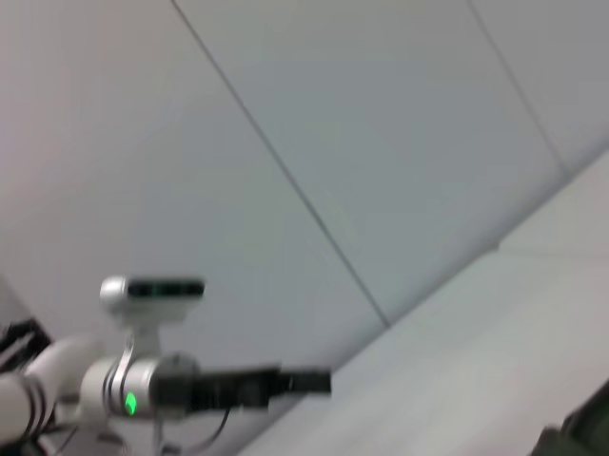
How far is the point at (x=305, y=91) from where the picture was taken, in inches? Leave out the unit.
33.0
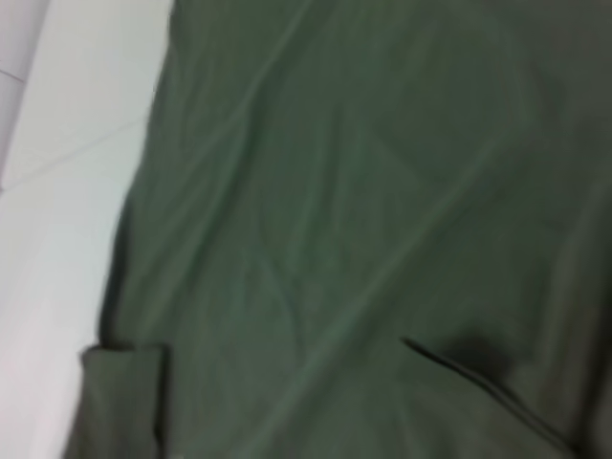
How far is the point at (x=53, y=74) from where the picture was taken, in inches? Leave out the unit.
32.0
